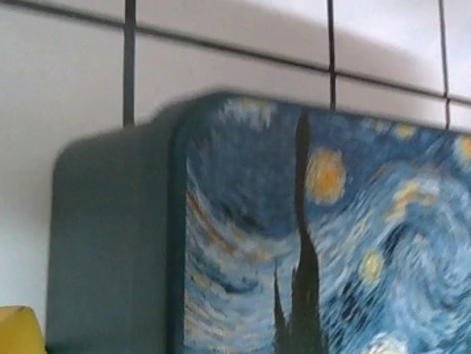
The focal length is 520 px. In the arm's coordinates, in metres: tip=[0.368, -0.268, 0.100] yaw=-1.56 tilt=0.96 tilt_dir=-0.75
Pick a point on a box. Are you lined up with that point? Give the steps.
Box: pixel (374, 283)
Spot straight below the gripper: (250, 323)
Gap right in the picture ≈ 0.040 m
Gap up in the picture ≈ 0.006 m
Picture right, in the arm's axes = (cos(yaw), sin(yaw)) = (cos(-1.56), sin(-1.56)) = (0.011, -1.000)
Picture up, in the arm's axes = (-sin(yaw), cos(yaw)) = (1.000, 0.011)
Move = gap right · picture right + gap up · picture up = 0.040 · (0.011, -1.000) + 0.006 · (1.000, 0.011) = (0.006, -0.040) m
Goal = tip + move = (0.368, -0.268) + (0.006, -0.040) = (0.374, -0.308) m
Length of the move = √(0.006² + (-0.040)²) = 0.040 m
Lined up (within 0.02 m)? 0.040 ≥ 0.02, so no
